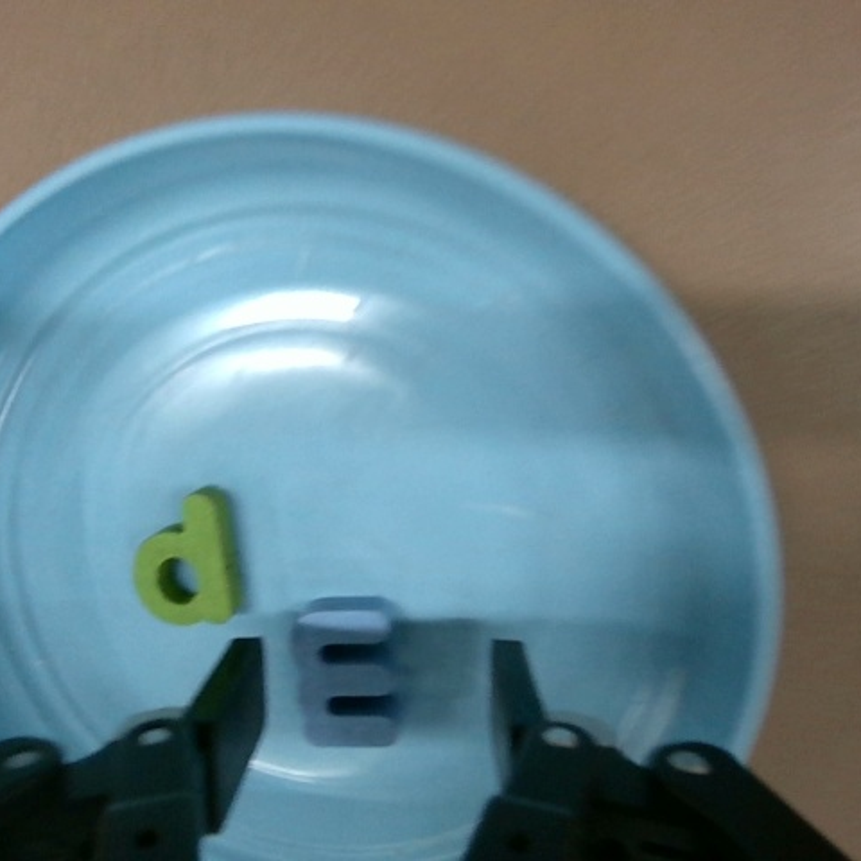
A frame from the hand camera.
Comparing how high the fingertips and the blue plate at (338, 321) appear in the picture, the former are lower.
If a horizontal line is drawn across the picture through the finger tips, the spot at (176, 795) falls below it.
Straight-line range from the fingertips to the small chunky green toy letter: 0.056 m.
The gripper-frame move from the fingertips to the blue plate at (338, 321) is 0.008 m left, 0.089 m up and 0.000 m forward.
